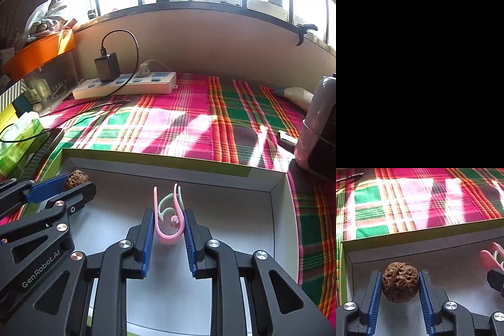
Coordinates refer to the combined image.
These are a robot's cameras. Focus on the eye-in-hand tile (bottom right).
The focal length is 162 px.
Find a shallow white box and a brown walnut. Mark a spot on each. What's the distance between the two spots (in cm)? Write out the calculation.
Shallow white box: at (452, 248), depth ≈ 16.1 cm
Brown walnut: at (400, 286), depth ≈ 10.5 cm
Gap in the image plane ≈ 5.8 cm
Depth gap = 16.1 - 10.5 = 5.6 cm
Distance = √(gap in the image plane² + depth gap²) = √(5.8² + 5.6²) = 8.1 cm
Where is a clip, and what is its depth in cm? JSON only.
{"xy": [498, 257], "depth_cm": 13.4}
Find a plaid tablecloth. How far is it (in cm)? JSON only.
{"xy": [399, 191], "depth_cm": 22.3}
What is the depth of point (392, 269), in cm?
11.4
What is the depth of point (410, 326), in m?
0.114
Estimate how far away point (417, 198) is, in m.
0.214
